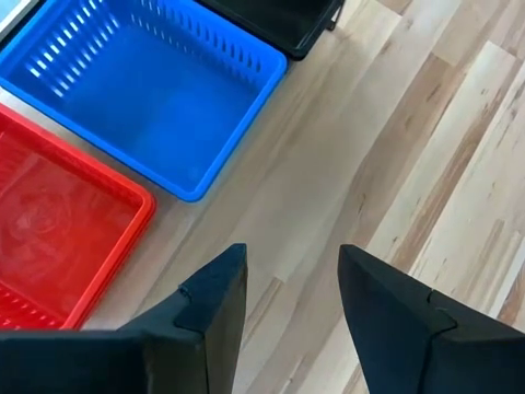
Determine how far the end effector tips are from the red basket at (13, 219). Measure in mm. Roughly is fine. About 268 mm
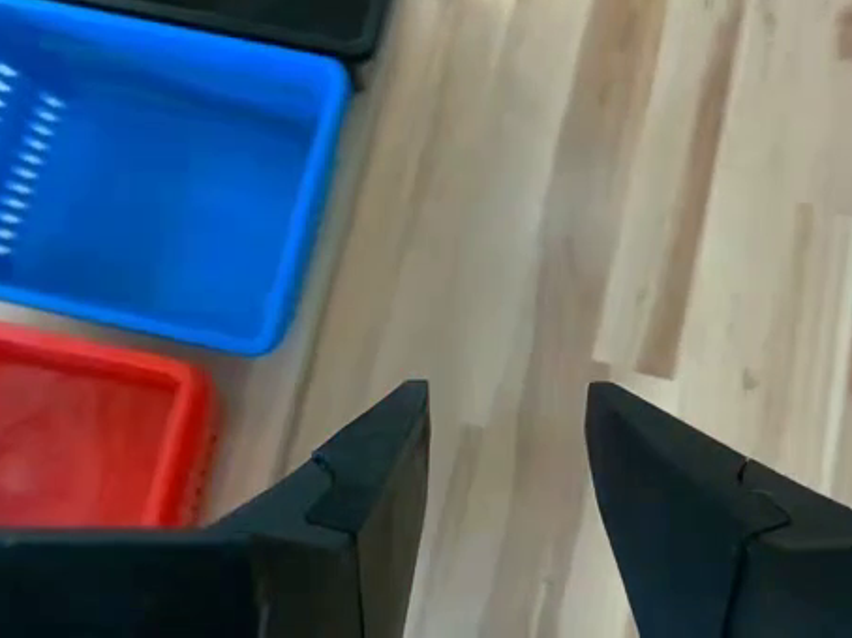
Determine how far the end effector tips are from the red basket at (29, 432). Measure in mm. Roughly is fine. About 275 mm
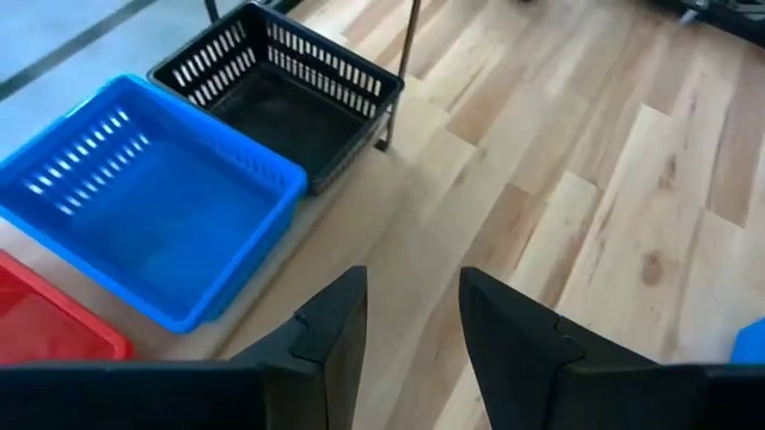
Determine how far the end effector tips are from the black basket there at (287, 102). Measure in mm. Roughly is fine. About 293 mm
